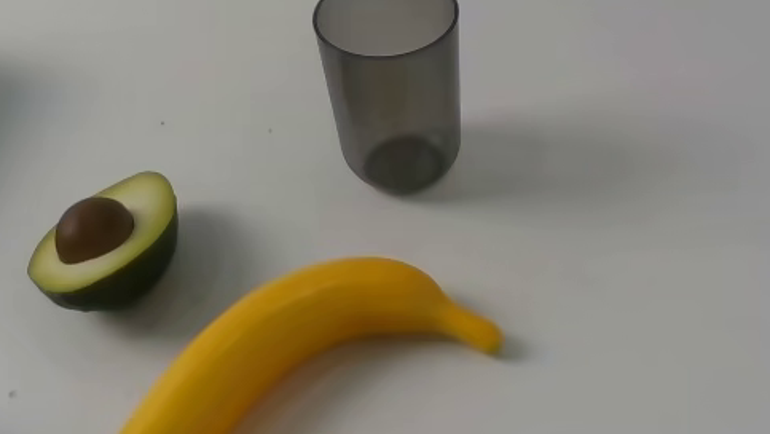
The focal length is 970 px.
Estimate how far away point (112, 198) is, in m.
0.461
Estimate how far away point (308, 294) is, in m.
0.412
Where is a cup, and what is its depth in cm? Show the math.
Pixel: (385, 24)
Edge pixels: (326, 83), (457, 82)
Span in pixels = sqrt((457 - 326)^2 + (83 - 82)^2) = 131 px
Physical span: about 6.1 cm
Depth = focal length * physical span / span in pixels = 970 * 6.1 / 131 = 45.2 cm
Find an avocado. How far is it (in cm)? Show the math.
Pixel: (109, 248)
Edge pixels: (84, 199), (135, 301)
Span in pixels = sqrt((135 - 84)^2 + (301 - 199)^2) = 114 px
Physical span: about 5.0 cm
Depth = focal length * physical span / span in pixels = 970 * 5.0 / 114 = 42.5 cm
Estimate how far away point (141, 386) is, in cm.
42.7
